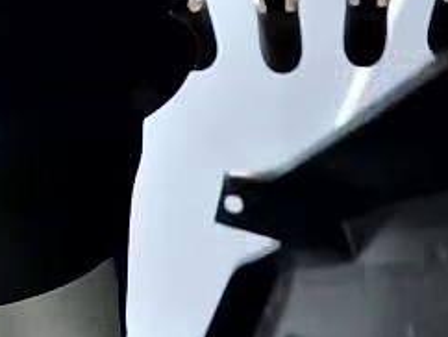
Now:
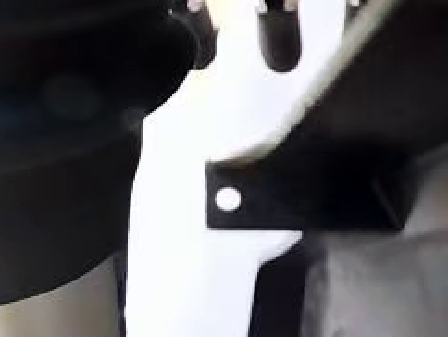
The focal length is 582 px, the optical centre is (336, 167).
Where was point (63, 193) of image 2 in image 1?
on the gripper
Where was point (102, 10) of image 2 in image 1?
on the gripper
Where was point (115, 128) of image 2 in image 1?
on the gripper
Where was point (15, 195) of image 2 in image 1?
on the gripper
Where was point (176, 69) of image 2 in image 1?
on the gripper
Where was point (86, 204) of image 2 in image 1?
on the gripper
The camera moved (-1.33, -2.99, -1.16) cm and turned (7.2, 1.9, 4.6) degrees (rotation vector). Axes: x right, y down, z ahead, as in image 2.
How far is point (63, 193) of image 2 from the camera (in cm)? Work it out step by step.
In image 1: it moves with the camera, so can't triangulate
Depth by eye ≈ 6.7 cm
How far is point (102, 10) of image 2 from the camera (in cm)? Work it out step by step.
In image 1: it moves with the camera, so can't triangulate
Depth by eye ≈ 5.7 cm
